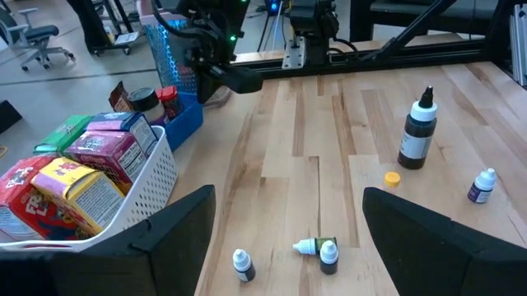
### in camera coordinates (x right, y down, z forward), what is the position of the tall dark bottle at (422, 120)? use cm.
(19.1, -3.7, 32.5)

